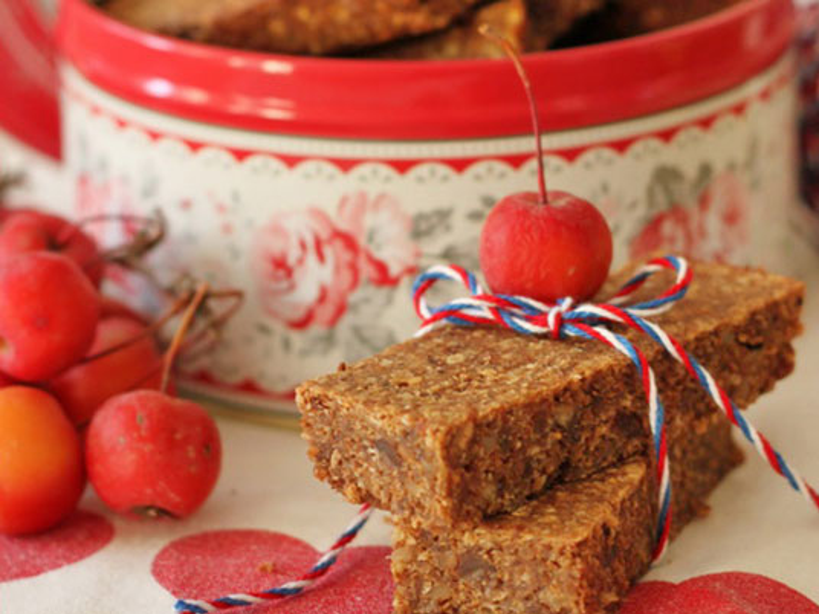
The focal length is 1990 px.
| true length of the crab apple stem at x=529, y=98 | 0.033m |
| sensor-to-crab apple stem at x=529, y=98 distance | 0.373m |
